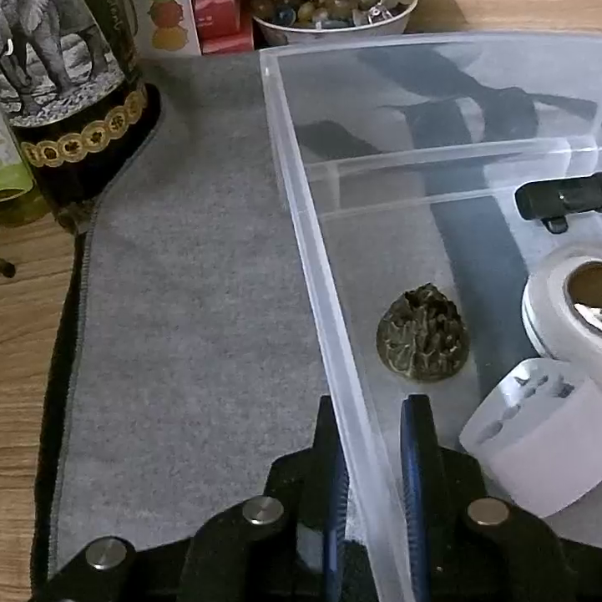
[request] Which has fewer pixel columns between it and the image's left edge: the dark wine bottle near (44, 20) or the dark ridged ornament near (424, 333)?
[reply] The dark wine bottle
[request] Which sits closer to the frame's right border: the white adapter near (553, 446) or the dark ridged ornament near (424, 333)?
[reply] The white adapter
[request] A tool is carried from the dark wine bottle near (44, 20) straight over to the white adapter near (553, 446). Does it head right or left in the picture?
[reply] Right
